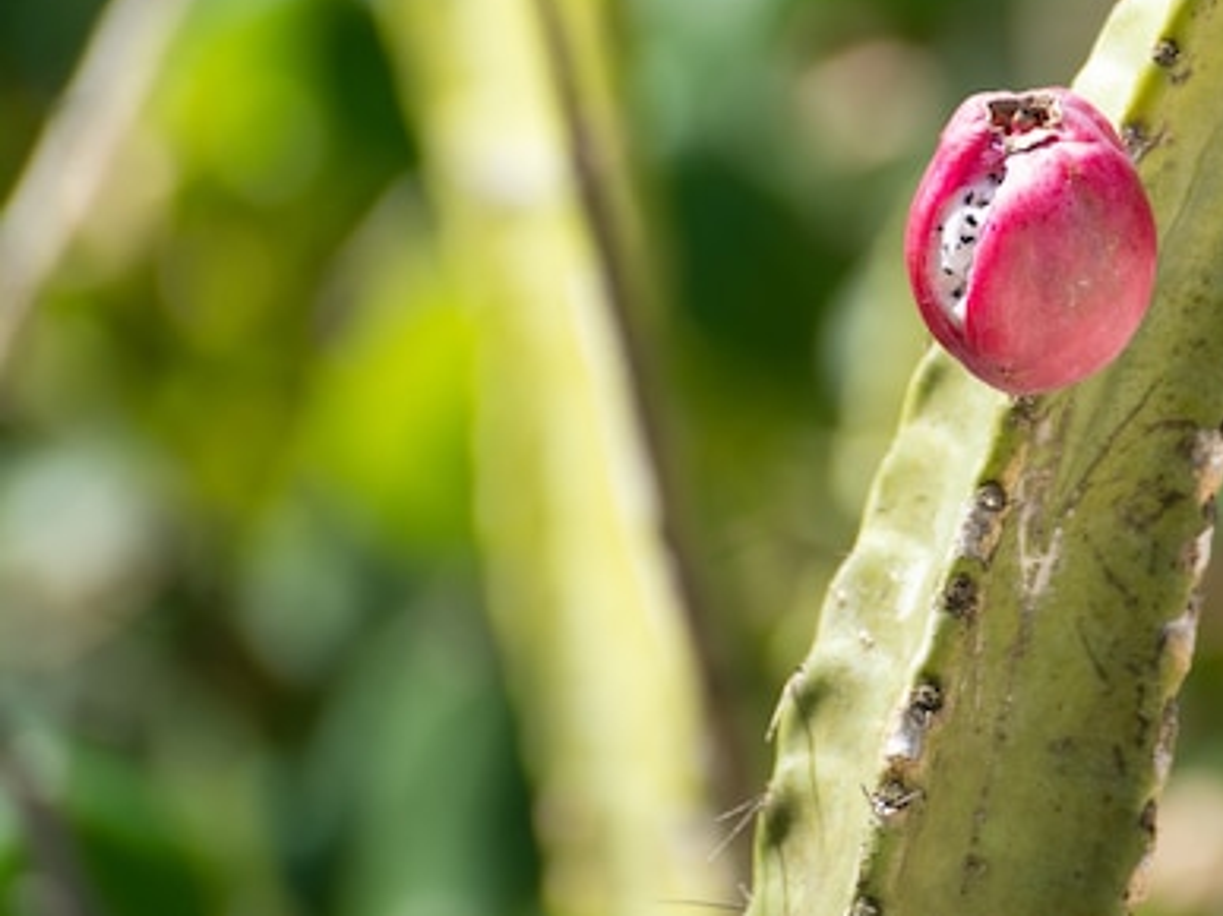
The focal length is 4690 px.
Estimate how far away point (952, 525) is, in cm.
67.3
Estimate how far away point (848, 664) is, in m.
0.68
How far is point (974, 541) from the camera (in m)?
0.66
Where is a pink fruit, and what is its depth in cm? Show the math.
Location: (1031, 241)
Edges: (1025, 93), (1038, 393)
Span in pixels = √((1038 - 1025)² + (393 - 93)²) = 300 px
True span ≈ 4.1 cm
Depth = focal length × true span / span in pixels = 4690 × 4.1 / 300 = 64.1 cm
